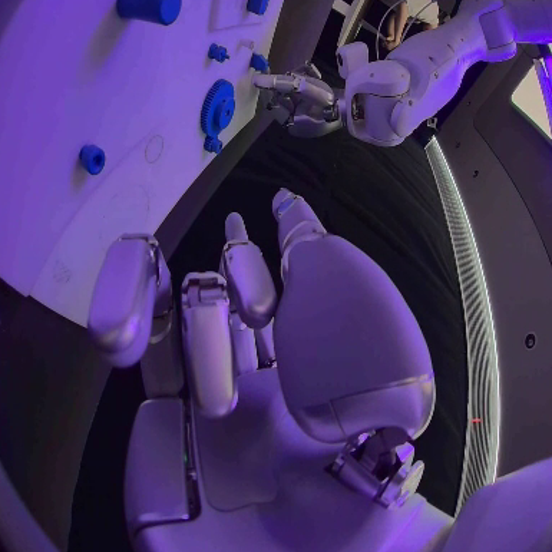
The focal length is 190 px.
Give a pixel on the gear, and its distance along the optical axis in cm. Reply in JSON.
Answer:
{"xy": [218, 103], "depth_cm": 18.4}

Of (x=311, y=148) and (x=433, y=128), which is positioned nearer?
(x=311, y=148)

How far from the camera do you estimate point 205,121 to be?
187mm

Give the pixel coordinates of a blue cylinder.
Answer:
(148, 3)

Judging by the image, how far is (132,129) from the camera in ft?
0.33

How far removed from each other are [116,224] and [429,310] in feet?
4.08

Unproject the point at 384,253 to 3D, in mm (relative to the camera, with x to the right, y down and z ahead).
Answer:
(566, -88, 899)

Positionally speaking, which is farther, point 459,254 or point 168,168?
point 459,254

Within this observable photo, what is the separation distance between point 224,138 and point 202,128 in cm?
8.2

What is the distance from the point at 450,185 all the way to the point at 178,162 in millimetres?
2420

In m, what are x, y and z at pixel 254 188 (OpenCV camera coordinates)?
(-0.094, -0.297, 0.782)

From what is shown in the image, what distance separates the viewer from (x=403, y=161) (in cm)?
143.1

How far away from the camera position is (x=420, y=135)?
6.030ft

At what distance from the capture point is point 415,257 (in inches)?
38.22

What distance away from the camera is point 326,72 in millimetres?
1618

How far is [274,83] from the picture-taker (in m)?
0.24

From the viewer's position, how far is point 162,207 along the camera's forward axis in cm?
20.4

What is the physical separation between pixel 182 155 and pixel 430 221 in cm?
170.1

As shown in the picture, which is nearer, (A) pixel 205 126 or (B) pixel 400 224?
(A) pixel 205 126
